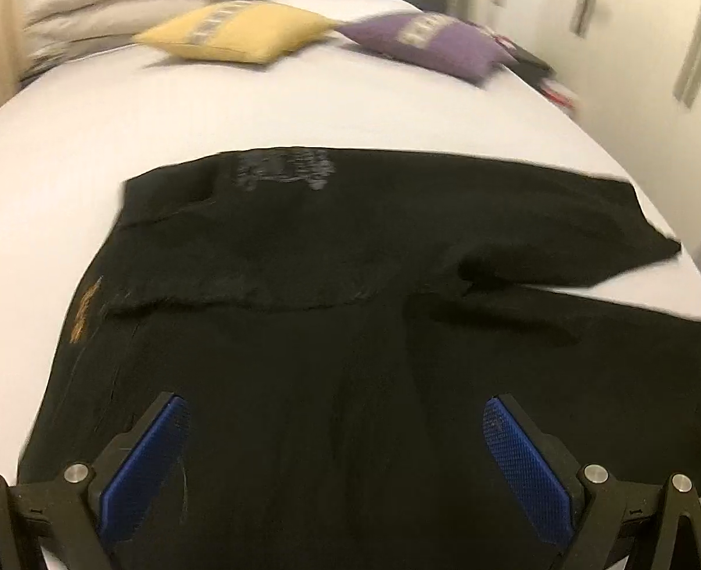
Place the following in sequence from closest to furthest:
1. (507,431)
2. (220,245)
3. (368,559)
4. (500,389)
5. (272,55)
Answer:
(507,431) → (368,559) → (500,389) → (220,245) → (272,55)

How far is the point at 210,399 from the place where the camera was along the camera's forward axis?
20.0cm

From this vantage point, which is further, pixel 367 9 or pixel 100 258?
pixel 367 9

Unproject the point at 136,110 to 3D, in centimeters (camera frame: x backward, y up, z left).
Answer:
(-51.8, 32.3, 38.3)

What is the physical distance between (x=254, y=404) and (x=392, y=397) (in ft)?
0.271

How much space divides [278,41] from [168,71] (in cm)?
28.1

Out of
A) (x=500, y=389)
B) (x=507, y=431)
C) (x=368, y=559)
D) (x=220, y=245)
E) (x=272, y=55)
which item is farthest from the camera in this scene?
(x=272, y=55)

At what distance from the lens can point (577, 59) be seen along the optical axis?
148.7 cm

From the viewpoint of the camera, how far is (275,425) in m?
0.193

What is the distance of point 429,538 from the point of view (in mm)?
155

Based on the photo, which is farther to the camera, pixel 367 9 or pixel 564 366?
pixel 367 9

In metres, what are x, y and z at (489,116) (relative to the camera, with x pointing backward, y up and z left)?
(-0.629, 0.337, -0.278)

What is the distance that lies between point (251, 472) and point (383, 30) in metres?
0.884

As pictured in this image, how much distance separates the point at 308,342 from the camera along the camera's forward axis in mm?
236

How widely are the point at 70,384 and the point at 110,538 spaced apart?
0.213m

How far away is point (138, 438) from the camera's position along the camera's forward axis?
77mm

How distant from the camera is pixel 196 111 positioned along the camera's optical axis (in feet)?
1.674

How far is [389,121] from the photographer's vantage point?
533 millimetres

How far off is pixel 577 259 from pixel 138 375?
0.410 m

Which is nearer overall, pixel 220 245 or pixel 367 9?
pixel 220 245

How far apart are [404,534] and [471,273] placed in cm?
20.6

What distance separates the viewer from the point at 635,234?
38.5cm

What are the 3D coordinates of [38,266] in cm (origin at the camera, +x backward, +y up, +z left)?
(-27.8, 2.5, 33.2)
